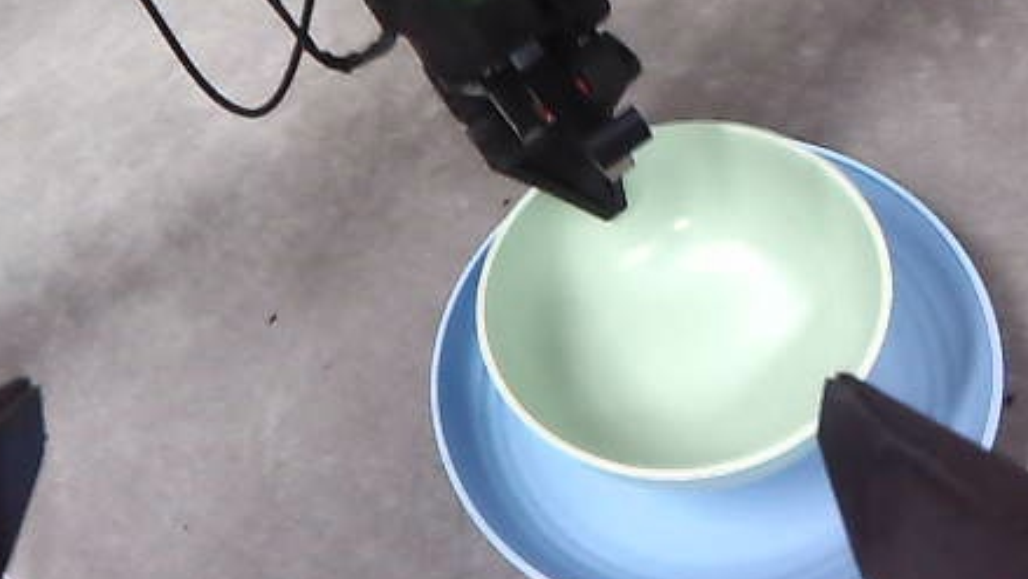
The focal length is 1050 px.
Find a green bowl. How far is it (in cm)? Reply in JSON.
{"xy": [663, 336], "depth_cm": 40.5}
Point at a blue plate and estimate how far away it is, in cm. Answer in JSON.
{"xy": [748, 556], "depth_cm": 35.3}
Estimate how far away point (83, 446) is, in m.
0.481
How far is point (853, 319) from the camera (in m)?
0.361
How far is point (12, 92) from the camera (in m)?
0.686
